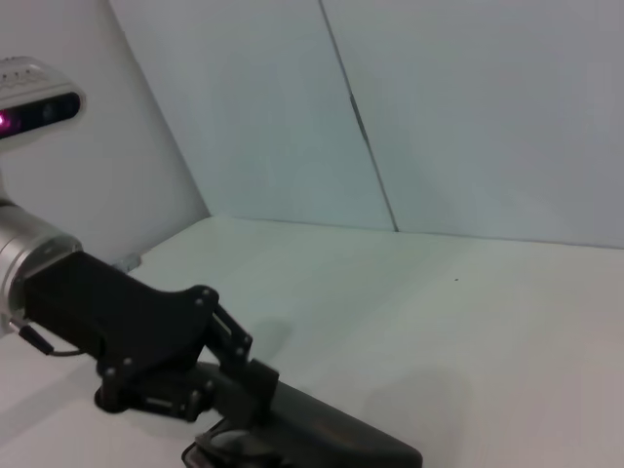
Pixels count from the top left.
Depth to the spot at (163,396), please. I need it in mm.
Roughly 293 mm from the viewpoint.
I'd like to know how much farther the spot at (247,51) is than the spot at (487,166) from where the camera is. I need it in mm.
My estimate is 143 mm.
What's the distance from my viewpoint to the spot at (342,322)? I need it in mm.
Its depth is about 519 mm.
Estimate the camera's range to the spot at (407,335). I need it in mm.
The depth is 471 mm.
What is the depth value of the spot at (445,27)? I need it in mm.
The camera is 475 mm from the spot at (445,27).
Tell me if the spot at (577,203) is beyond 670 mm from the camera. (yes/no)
no
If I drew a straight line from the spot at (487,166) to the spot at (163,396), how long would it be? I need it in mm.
I'd say 350 mm.
